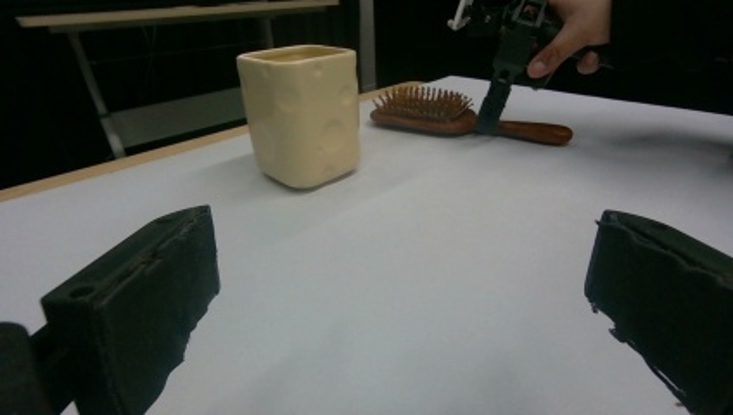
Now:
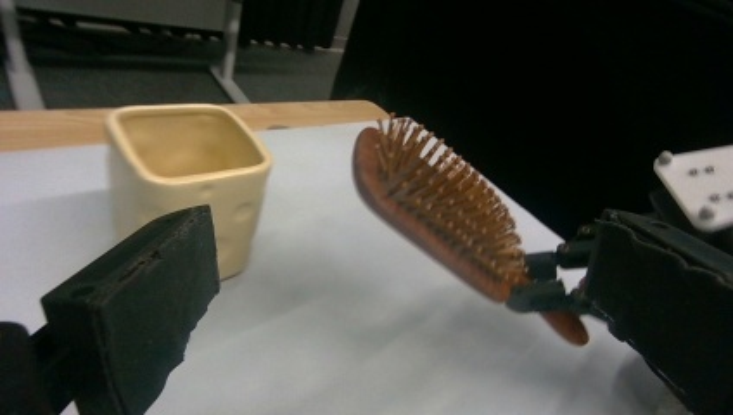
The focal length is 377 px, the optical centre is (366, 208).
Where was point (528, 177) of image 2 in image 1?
hidden
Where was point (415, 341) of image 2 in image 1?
[523, 179]
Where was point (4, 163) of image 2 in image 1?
[170, 159]
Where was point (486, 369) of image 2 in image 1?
[600, 182]
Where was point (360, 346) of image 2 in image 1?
[475, 189]
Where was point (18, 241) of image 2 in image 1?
[197, 186]
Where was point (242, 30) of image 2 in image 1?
hidden
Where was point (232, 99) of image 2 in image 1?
hidden
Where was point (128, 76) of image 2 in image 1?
hidden
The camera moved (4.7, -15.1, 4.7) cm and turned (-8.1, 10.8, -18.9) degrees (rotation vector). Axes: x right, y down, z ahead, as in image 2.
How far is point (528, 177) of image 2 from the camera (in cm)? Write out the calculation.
In image 1: hidden, so can't triangulate
Estimated depth ~ 120.1 cm
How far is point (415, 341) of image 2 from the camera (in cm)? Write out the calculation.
In image 1: (523, 179)
Lens distortion: small
With the camera's turn undone = (523, 179) rotated by (8.1, -10.8, 18.9) degrees = (456, 168)
Shift in y = 168 - 341 = -173 px
Pixels from centre = 168 - 208 = -40 px
Depth = (focal length * move down - pixels from centre * move ahead) / shift = (377 * (-15.1) - (-40) * 4.7) / (-173) = (-5692.7 - (-188)) / (-173) = -5504.7 / (-173) = 31.8 cm
